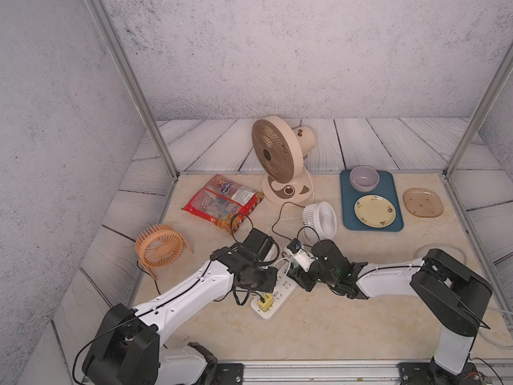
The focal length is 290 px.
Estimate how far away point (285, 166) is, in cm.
95.3
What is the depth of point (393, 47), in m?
0.89
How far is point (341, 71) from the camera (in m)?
0.95
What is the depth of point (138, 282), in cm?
97.2
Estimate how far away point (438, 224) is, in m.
1.07
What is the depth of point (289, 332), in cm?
82.6
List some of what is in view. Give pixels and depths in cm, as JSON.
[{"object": "brown glass plate", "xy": [423, 203], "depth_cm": 112.7}, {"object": "teal tray", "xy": [386, 187], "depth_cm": 116.4}, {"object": "orange fan black cable", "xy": [146, 271], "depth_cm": 91.1}, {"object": "purple bowl", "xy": [364, 178], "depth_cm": 116.5}, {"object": "beige desk fan", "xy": [279, 149], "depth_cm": 93.5}, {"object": "orange small fan", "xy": [157, 244], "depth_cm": 88.9}]
